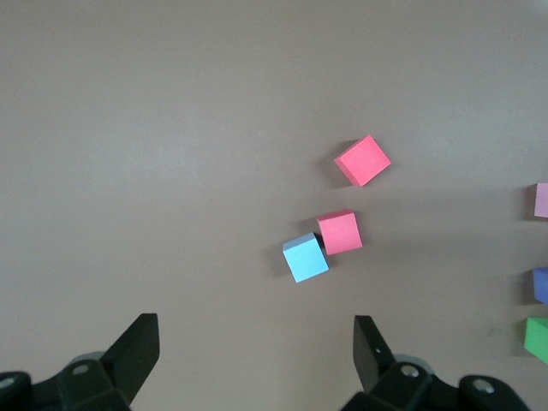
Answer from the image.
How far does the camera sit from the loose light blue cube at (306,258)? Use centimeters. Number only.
55.7
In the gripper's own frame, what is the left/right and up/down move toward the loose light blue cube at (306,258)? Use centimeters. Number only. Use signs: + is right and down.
5.9, 5.4
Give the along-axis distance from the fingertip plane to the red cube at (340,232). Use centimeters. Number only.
39.0
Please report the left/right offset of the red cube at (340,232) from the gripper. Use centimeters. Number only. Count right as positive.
11.6
